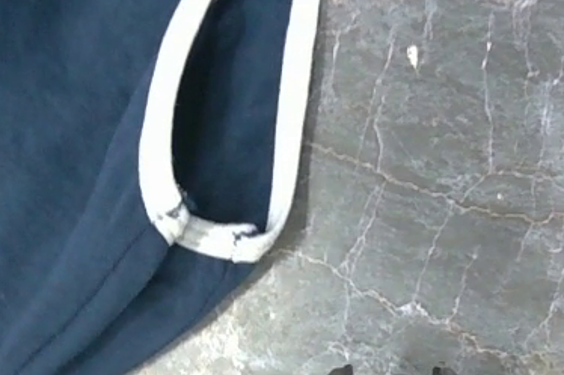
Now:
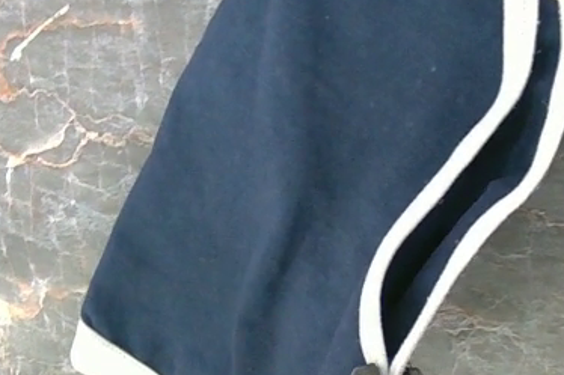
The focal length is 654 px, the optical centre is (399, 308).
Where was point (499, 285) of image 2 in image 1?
out of view
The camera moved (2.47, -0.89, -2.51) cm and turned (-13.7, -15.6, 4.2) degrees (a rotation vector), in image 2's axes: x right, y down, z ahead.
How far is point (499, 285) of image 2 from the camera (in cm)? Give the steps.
Match in image 1: out of view, so can't triangulate
Depth ~ 19.7 cm
